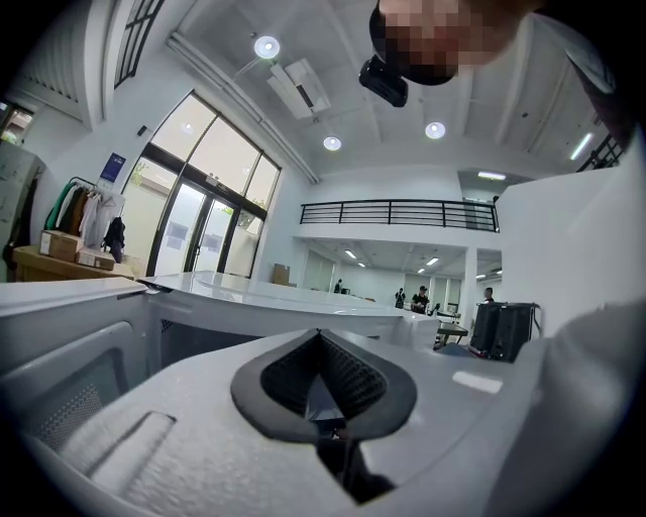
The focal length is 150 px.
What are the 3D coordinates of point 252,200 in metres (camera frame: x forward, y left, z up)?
(3.756, 1.823, 1.508)

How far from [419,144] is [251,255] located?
5.876 m

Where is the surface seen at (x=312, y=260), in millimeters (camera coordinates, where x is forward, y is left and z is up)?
(5539, 317, -120)

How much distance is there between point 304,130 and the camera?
3.929 meters

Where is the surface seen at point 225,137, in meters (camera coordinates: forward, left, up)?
(2.780, 2.308, 2.882)

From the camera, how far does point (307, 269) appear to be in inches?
212.18

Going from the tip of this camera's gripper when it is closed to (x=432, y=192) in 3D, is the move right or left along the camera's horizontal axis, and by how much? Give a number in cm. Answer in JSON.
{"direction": "right", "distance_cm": 292.1}

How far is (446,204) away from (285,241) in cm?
456.5

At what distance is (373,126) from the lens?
3.372 meters

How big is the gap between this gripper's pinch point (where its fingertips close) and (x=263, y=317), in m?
0.073

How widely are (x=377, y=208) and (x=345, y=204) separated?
3.051ft

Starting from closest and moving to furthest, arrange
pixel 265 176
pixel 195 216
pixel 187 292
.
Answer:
pixel 187 292 < pixel 195 216 < pixel 265 176

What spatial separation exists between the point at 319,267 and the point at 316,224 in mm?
1856

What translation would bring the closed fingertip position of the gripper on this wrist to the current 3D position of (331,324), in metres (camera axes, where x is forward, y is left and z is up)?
(0.065, -0.005, -0.029)

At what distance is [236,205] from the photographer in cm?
333.6

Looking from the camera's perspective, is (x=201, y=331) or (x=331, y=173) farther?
(x=331, y=173)

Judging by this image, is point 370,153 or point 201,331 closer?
point 201,331

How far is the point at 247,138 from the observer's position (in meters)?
3.261

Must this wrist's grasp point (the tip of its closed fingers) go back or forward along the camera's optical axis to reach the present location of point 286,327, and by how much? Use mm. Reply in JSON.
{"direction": "forward", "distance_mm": 42}

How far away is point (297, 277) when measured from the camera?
16.424 feet

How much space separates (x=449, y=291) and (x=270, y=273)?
239.21 inches

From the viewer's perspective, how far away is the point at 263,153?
3.786 metres

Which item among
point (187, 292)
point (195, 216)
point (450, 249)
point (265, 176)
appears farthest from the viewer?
point (265, 176)

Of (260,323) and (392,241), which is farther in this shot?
(392,241)

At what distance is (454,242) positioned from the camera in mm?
2958

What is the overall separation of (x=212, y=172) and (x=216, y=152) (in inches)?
19.75

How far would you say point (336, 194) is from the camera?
453.3 cm
